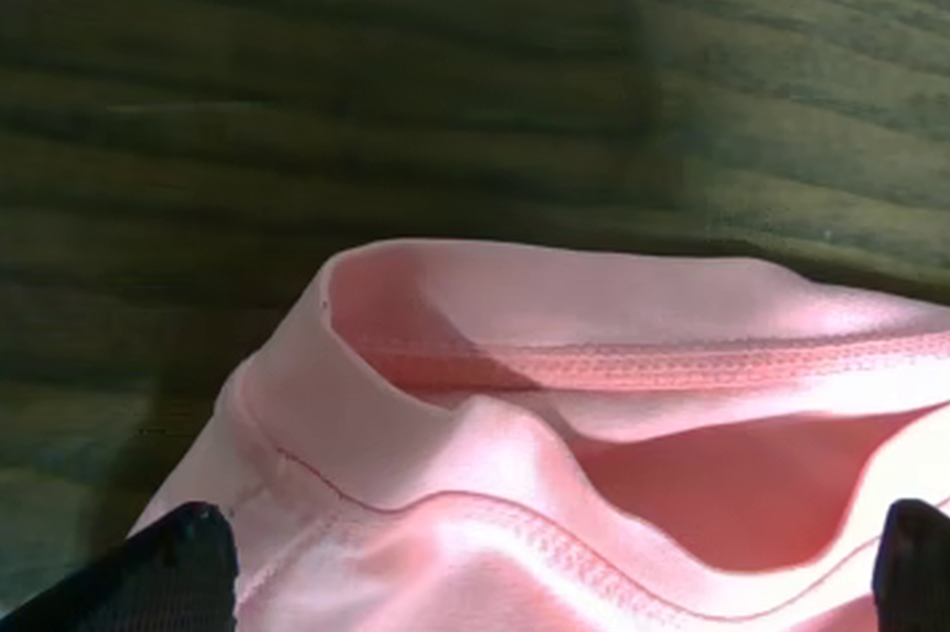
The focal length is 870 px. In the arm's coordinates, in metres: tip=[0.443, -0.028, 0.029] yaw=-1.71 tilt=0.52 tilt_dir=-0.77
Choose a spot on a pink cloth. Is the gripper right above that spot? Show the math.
Pink cloth: pixel (553, 460)
Going straight down, the gripper lands at: (475, 475)
Gap right in the picture: about 0.012 m
Gap up in the picture: about 0.001 m
Picture right, in the arm's axes = (cos(yaw), sin(yaw)) = (cos(-1.71), sin(-1.71)) = (-0.139, -0.990)
Picture up, in the arm's axes = (-sin(yaw), cos(yaw)) = (0.990, -0.139)
Move = gap right * picture right + gap up * picture up = 0.012 * (-0.139, -0.990) + 0.001 * (0.990, -0.139) = (-0.001, -0.012) m
Goal = tip + move = (0.443, -0.028) + (-0.001, -0.012) = (0.442, -0.040) m
Distance to move = sqrt((-0.001)^2 + (-0.012)^2) = 0.012 m
Lined up (within 0.02 m)? 0.012 < 0.02, so yes
